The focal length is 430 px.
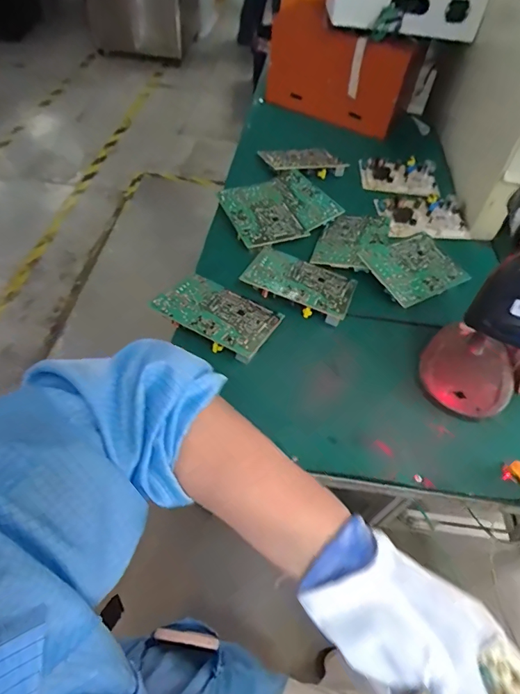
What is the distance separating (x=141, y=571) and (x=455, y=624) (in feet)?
3.668

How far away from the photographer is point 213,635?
1.713ft

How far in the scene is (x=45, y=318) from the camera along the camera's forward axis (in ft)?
4.858

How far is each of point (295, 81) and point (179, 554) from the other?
1190 mm

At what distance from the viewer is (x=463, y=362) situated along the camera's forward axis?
50.9 centimetres

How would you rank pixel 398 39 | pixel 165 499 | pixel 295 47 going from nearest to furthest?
pixel 165 499
pixel 398 39
pixel 295 47

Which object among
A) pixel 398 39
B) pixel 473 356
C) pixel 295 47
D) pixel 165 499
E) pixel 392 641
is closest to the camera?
pixel 392 641

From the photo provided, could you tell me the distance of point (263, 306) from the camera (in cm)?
54.6

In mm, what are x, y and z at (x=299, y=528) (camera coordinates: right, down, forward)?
(26, 119, 282)

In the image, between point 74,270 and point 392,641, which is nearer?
point 392,641

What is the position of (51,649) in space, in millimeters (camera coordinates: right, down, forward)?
(-93, 135, 191)

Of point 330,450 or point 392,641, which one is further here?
point 330,450

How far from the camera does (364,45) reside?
0.778m

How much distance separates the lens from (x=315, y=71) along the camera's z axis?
87.3 centimetres

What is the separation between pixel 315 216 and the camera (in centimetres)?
65.4

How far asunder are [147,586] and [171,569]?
7.4cm

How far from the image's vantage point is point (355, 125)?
884 mm

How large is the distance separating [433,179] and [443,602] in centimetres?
73.7

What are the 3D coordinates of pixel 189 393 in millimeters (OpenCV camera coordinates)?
(-49, 32, 301)

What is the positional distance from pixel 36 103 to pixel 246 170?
1.697 metres

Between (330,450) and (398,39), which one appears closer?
(330,450)

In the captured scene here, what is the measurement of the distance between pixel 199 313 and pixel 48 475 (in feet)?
1.007

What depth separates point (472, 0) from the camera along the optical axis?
72.1cm
